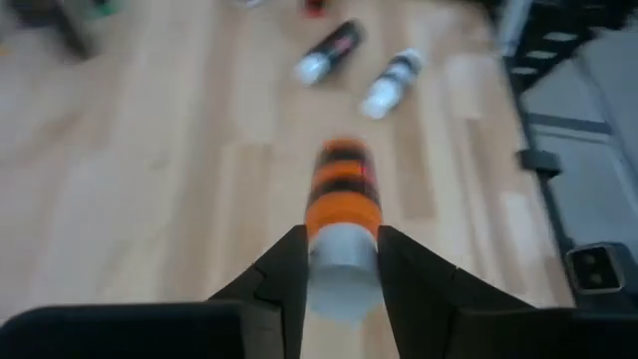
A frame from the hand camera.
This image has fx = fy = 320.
Does the white bottle at [389, 88] fail to be farther from the camera than the white cap at [344, 285]?
(A) yes
(B) no
=> (B) no
If the robot must leave behind whichever item appears nearer the top of the photo, which of the white bottle at [389, 88] or the white cap at [344, 285] does it take?
(A) the white cap
(B) the white bottle
=> (A) the white cap
